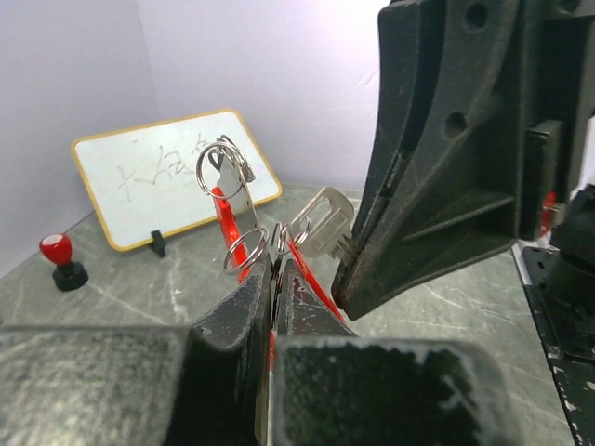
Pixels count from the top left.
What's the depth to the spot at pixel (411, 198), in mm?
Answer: 131
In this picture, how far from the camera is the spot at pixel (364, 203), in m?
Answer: 0.147
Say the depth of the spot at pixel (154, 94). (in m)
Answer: 0.789
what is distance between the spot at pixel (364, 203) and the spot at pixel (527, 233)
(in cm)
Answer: 7.0
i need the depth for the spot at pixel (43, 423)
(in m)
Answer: 0.030
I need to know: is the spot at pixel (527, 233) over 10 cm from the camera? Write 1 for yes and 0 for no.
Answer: 1
